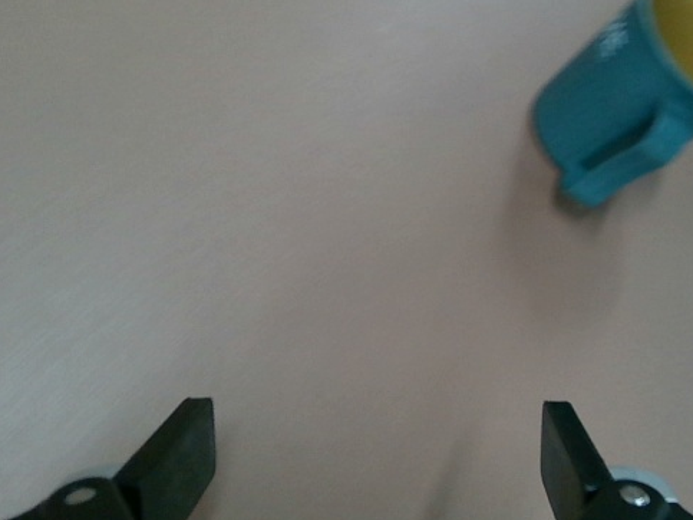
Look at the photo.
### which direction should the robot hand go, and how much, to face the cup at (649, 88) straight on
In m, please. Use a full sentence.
To point right at the cup at (649, 88), I need to shift 0.121 meters to the right and 0.107 meters up.

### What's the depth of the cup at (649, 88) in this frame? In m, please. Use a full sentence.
The z-distance from the camera to the cup at (649, 88) is 0.263 meters.

